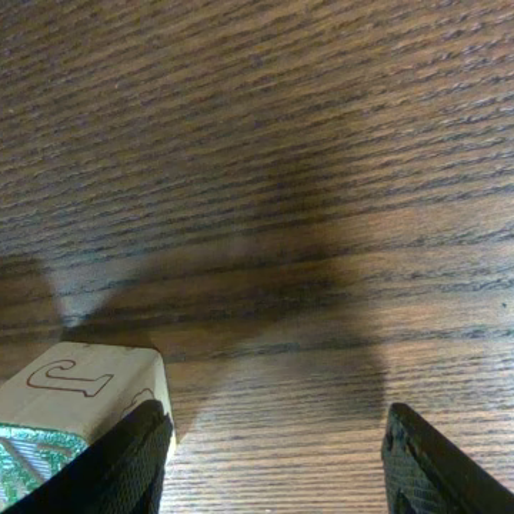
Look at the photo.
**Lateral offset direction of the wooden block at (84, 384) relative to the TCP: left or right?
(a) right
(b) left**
(b) left

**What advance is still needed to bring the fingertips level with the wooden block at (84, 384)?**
6 millimetres

